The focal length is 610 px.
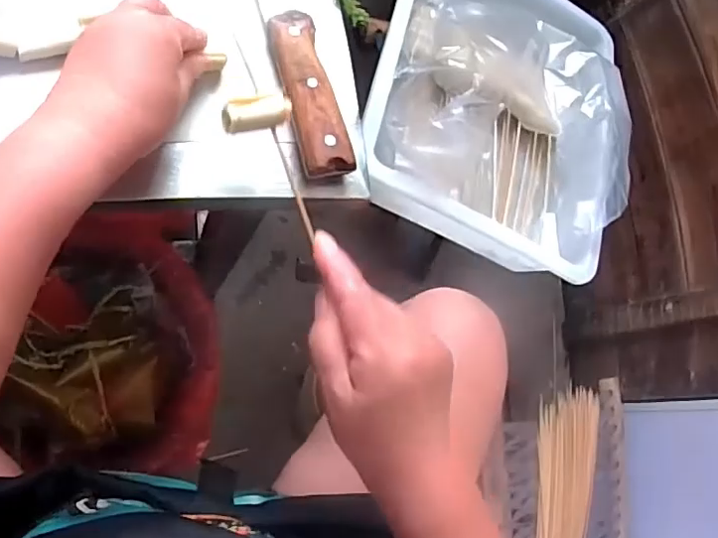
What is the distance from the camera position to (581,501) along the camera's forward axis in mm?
728

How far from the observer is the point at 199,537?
0.28 meters

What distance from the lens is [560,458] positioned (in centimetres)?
72.6

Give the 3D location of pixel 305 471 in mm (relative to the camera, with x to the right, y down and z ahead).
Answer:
(-43, 176, 515)

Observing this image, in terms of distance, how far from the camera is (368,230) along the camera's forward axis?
3.153 ft

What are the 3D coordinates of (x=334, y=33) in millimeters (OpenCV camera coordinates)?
(-9, -166, 412)

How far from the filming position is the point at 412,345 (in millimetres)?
313

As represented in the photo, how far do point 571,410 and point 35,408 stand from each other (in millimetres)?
644

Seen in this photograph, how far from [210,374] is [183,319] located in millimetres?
61

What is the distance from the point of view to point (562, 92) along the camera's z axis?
577 mm

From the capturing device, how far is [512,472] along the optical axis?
2.288 feet

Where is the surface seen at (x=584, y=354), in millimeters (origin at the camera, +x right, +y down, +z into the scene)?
(406, 137, 1028)

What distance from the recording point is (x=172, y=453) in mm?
552

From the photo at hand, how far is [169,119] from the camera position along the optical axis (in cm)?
30.0
